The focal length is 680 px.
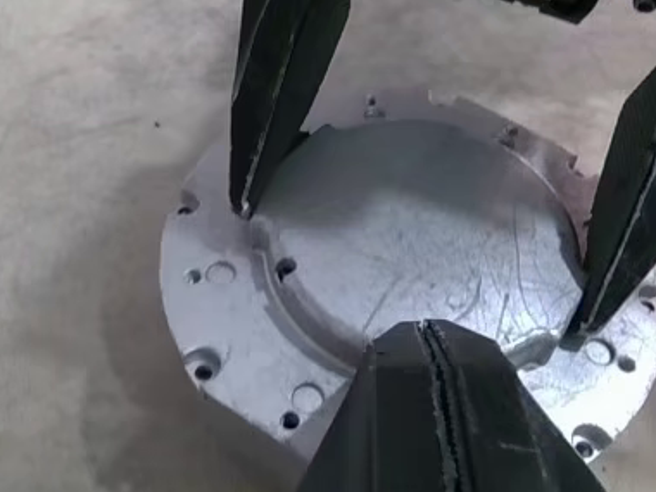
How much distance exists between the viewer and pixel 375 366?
0.259 feet

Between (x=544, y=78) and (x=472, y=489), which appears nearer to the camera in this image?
(x=472, y=489)

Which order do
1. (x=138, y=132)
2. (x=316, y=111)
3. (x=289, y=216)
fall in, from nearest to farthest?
(x=289, y=216) < (x=316, y=111) < (x=138, y=132)

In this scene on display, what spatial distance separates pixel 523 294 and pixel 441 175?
0.029m

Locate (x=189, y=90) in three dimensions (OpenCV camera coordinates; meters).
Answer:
(-0.040, -0.045, 0.205)

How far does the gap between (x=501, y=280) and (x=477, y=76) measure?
0.111m

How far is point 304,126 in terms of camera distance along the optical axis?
14.4 centimetres

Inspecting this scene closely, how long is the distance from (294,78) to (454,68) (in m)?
0.099

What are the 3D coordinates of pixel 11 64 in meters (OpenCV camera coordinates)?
(-0.095, -0.055, 0.212)

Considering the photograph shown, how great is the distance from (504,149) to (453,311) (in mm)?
41

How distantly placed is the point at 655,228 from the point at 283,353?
0.207 ft

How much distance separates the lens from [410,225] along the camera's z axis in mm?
123

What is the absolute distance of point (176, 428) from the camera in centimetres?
13.9

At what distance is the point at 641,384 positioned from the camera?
10.9 centimetres

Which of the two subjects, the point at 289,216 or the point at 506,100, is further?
the point at 506,100

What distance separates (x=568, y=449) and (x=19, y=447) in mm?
112

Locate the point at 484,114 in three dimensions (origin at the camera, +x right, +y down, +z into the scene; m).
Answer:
(0.034, -0.028, 0.148)

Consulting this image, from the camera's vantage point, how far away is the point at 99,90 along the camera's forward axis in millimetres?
204

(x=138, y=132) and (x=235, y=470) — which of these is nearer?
(x=235, y=470)

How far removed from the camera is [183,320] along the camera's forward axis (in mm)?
116

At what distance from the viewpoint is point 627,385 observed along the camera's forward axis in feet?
0.356

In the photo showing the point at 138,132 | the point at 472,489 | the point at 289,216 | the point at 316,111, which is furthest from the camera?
the point at 138,132

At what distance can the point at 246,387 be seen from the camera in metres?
0.108
